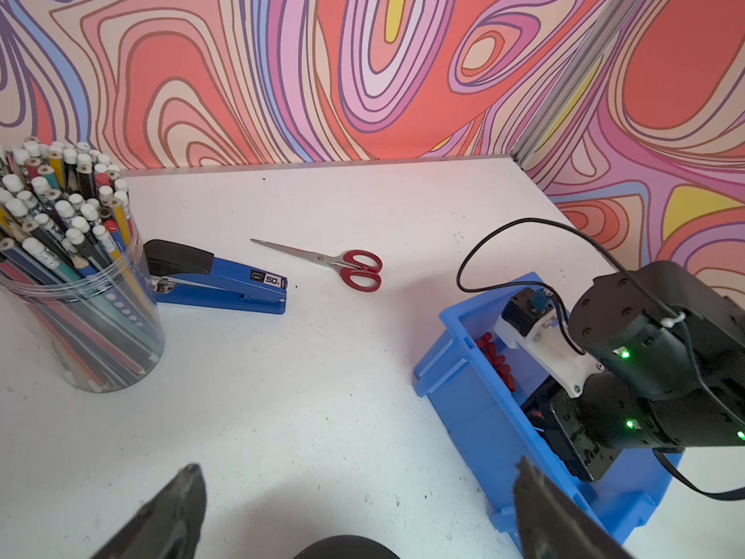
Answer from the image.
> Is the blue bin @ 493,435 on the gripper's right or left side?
right
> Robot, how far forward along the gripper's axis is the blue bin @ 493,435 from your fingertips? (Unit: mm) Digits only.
177
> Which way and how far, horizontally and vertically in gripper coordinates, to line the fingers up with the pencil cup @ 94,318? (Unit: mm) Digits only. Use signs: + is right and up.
[-182, -44]
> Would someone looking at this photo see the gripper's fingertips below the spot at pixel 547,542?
no
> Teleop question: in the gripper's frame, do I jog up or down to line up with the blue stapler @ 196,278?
down
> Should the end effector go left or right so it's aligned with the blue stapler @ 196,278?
left
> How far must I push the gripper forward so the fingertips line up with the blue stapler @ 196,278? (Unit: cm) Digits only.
27
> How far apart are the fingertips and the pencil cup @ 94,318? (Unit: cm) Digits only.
24
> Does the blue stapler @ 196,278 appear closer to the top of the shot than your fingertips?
yes
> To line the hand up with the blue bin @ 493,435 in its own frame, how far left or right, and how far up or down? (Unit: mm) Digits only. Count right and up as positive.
[130, -184]
